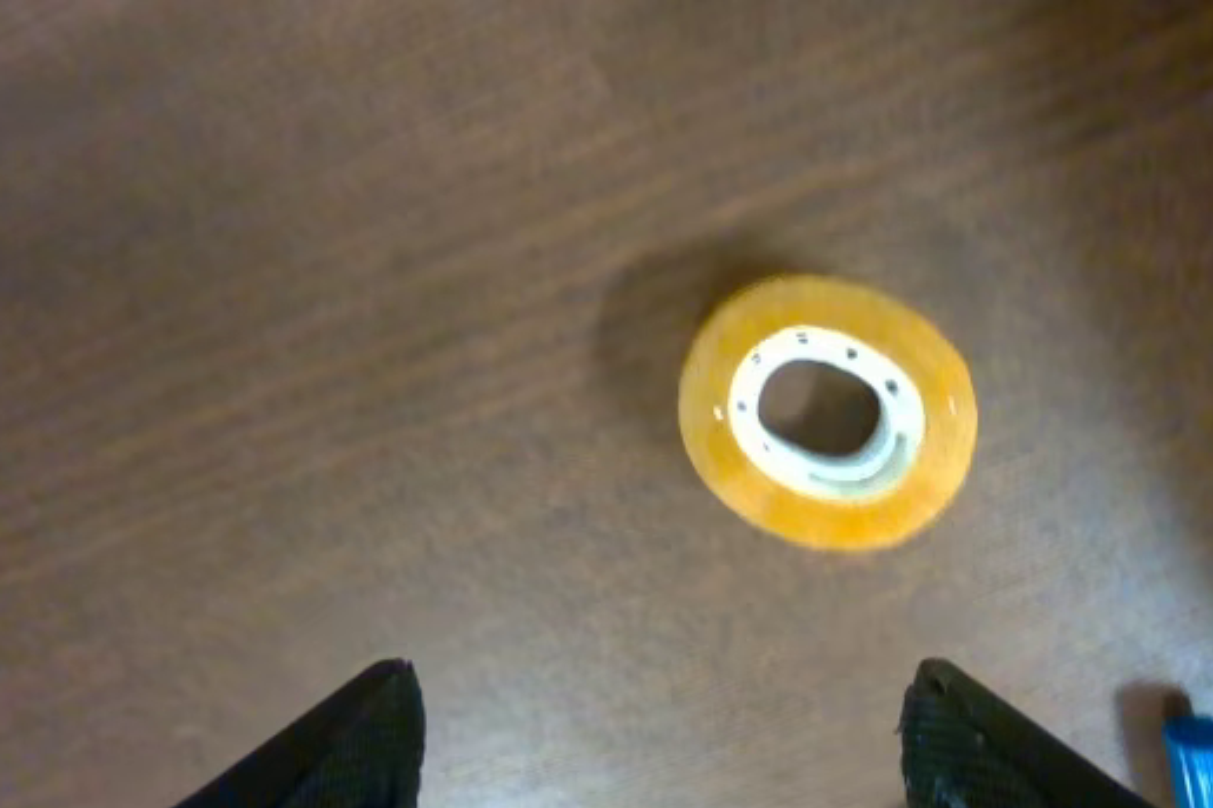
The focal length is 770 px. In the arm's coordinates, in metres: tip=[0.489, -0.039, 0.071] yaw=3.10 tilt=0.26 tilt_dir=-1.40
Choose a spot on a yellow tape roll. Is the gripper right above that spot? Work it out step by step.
Yellow tape roll: at (851, 502)
Spot straight below the gripper: (689, 508)
Offset right in the image: about 0.033 m
Offset up in the image: about 0.007 m
Image right, in the arm's axes = (cos(yaw), sin(yaw)) = (cos(3.10), sin(3.10)) = (-0.999, 0.042)
Image up, in the arm's axes = (-sin(yaw), cos(yaw)) = (-0.042, -0.999)
Move = offset right * image right + offset up * image up = 0.033 * (-0.999, 0.042) + 0.007 * (-0.042, -0.999) = (-0.033, -0.006) m
Goal = tip + move = (0.489, -0.039) + (-0.033, -0.006) = (0.456, -0.045) m
Distance to move = sqrt((-0.033)^2 + (-0.006)^2) = 0.034 m
Lined up (within 0.02 m)? 0.034 >= 0.02, so no
